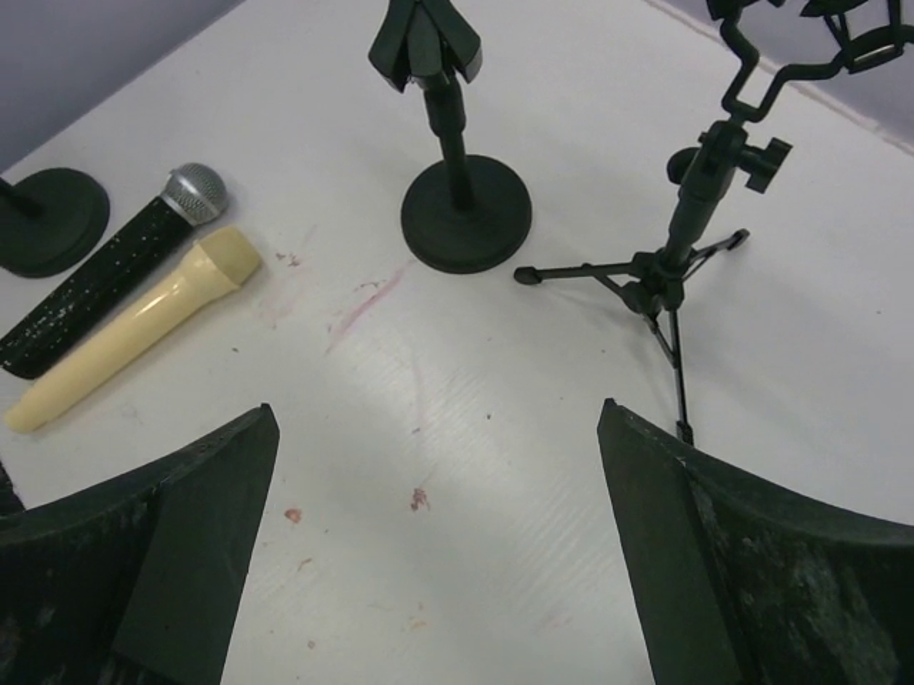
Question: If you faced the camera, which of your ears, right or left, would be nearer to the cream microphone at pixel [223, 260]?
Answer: Right

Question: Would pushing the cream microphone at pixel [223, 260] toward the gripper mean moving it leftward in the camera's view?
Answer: No

